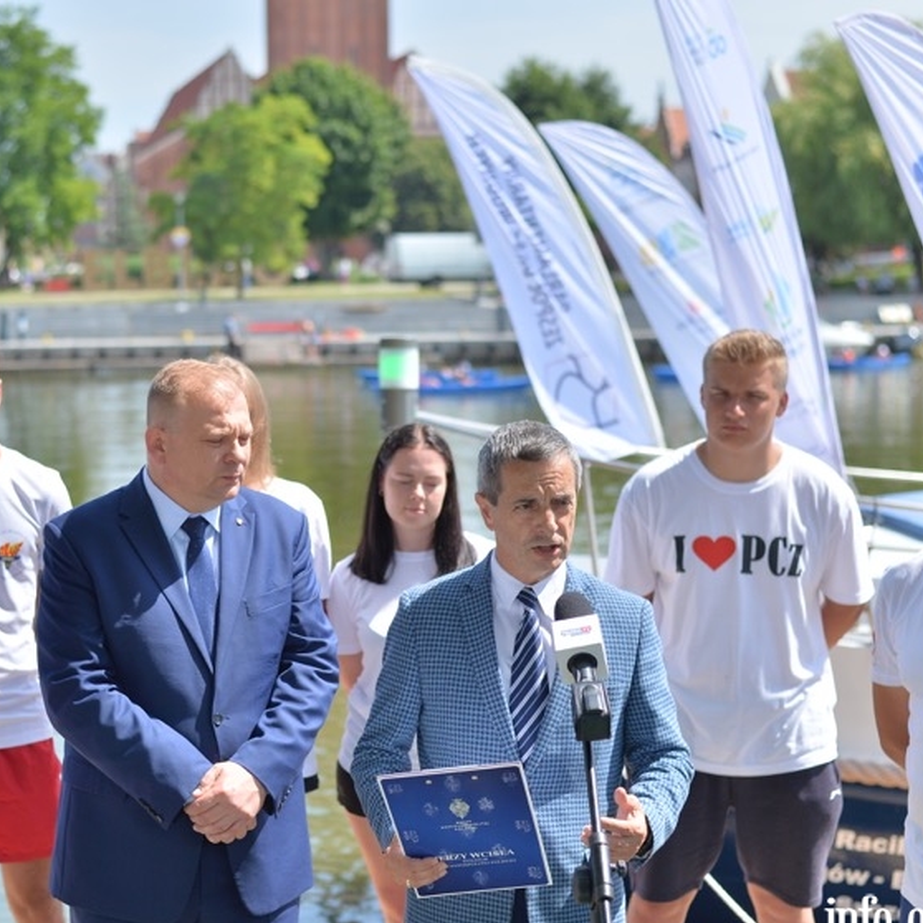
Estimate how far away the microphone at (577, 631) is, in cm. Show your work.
Edges: (583, 593), (596, 679)
Real size across the view ≈ 15.6 cm
Size in pixels = √((596 − 583)² + (679 − 593)²) = 87 px
Focal length ≈ 1930 px
Depth = focal length × real size / size in pixels = 1930 × 15.6 / 87 = 346.1 cm
